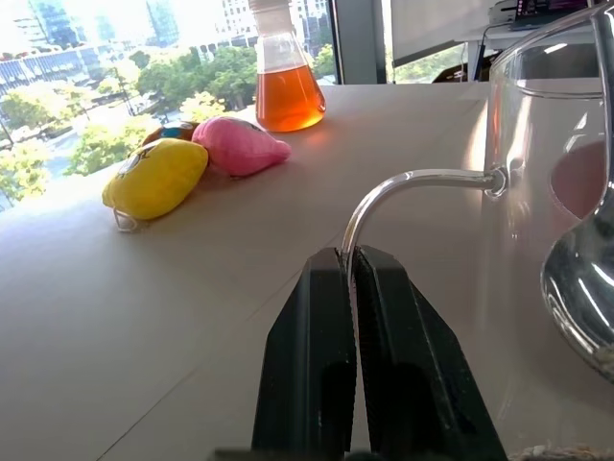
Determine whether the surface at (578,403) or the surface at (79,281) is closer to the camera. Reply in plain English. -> The surface at (578,403).
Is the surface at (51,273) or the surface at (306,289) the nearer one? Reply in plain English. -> The surface at (306,289), by the look of it.
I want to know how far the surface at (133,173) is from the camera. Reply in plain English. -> Its depth is about 349 mm.
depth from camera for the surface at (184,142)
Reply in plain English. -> Its depth is about 379 mm.
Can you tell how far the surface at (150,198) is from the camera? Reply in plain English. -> I'd say 357 mm.
